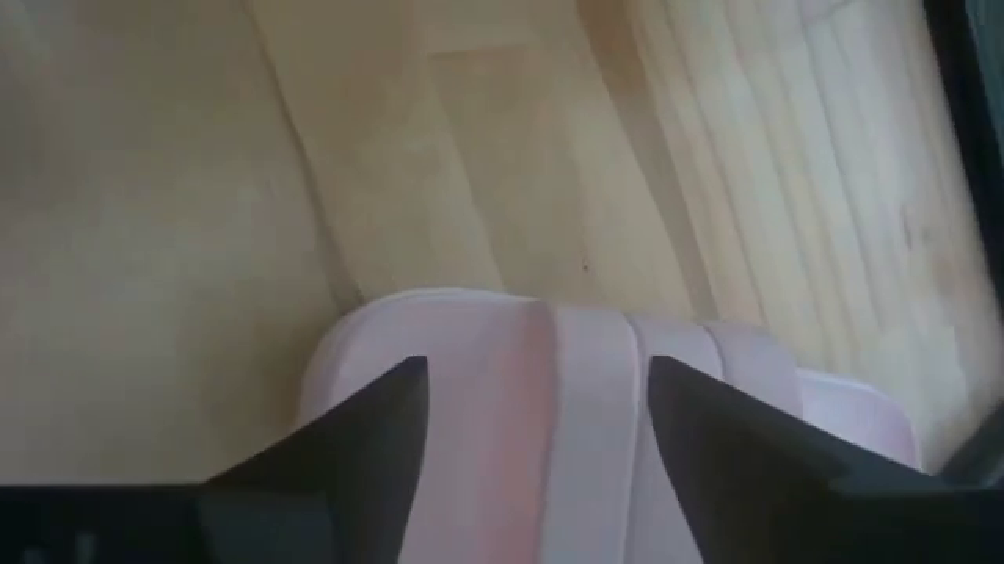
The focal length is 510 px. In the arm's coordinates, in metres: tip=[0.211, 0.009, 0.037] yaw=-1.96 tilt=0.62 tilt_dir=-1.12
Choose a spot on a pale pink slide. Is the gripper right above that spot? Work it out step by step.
Pale pink slide: at (556, 461)
Spot straight below the gripper: (522, 368)
Gap right in the picture ≈ 0.003 m
Gap up in the picture ≈ -0.020 m
Picture right, in the arm's axes = (cos(yaw), sin(yaw)) = (cos(-1.96), sin(-1.96)) = (-0.379, -0.925)
Picture up, in the arm's axes = (-sin(yaw), cos(yaw)) = (0.925, -0.379)
Move = gap right · picture right + gap up · picture up = 0.003 · (-0.379, -0.925) + (-0.020) · (0.925, -0.379) = (-0.020, 0.005) m
Goal = tip + move = (0.211, 0.009) + (-0.020, 0.005) = (0.191, 0.014) m
Distance to move = √((-0.020)² + 0.005²) = 0.021 m
Lined up (within 0.02 m)? 0.021 ≥ 0.02, so no
